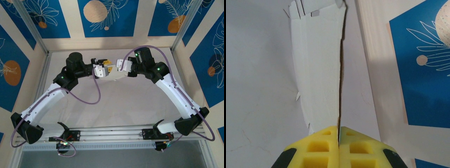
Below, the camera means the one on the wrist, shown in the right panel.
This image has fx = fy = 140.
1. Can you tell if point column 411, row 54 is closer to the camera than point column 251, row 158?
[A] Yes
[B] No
B
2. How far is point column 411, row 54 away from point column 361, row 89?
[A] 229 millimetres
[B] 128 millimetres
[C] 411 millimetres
A
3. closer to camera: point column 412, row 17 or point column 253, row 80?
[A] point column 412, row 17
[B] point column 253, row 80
B
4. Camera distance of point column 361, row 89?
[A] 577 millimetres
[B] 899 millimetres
A
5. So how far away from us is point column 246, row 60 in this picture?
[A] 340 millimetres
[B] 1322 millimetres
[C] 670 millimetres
A
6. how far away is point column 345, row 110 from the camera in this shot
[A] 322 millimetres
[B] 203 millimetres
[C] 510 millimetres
C
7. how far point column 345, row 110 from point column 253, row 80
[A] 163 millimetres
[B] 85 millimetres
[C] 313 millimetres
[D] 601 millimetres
C
